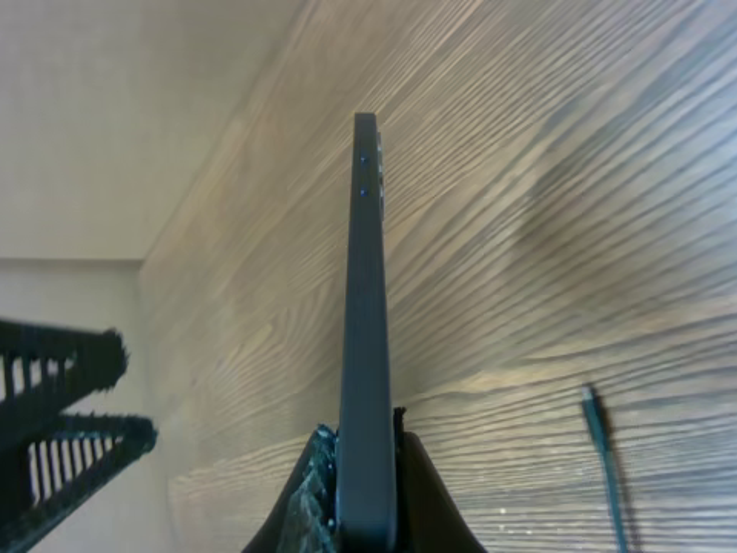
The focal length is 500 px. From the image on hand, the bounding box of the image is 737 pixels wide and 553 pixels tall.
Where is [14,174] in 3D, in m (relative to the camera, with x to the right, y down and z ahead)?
(-0.428, -0.123, 0.607)

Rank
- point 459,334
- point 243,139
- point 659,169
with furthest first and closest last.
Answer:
1. point 243,139
2. point 459,334
3. point 659,169

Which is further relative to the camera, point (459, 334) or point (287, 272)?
point (287, 272)

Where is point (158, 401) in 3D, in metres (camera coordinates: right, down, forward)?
(-0.360, 0.216, 0.865)

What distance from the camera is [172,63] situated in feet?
1.662

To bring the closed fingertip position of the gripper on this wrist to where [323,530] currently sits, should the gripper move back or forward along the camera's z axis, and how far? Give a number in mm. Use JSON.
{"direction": "back", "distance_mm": 37}

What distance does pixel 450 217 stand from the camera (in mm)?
336

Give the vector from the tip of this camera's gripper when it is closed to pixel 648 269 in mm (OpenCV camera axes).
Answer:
(134, -38, 143)

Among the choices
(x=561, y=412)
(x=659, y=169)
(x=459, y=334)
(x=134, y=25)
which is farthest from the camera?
(x=134, y=25)

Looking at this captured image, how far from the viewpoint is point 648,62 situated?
23.4 centimetres

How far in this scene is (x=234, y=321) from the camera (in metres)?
0.615

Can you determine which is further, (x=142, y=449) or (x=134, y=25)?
(x=134, y=25)

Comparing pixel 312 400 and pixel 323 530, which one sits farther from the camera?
pixel 312 400

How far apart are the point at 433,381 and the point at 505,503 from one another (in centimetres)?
9.0

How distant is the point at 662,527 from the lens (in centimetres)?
23.6

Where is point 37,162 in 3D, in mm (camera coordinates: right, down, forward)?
(-393, -136, 596)

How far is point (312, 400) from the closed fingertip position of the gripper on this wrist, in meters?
0.398

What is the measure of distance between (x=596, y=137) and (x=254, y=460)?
1.649 ft

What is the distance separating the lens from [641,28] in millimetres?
236

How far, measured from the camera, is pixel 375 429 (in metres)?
0.077

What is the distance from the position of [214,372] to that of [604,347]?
53.4cm

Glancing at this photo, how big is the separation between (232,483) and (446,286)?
0.447 metres

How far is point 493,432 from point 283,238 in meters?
0.294

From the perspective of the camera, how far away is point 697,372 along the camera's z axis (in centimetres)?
22.2

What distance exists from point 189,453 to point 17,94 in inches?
20.52

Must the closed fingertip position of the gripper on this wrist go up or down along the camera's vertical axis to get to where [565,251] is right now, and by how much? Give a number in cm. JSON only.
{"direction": "up", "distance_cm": 4.8}

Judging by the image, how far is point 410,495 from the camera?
66 millimetres
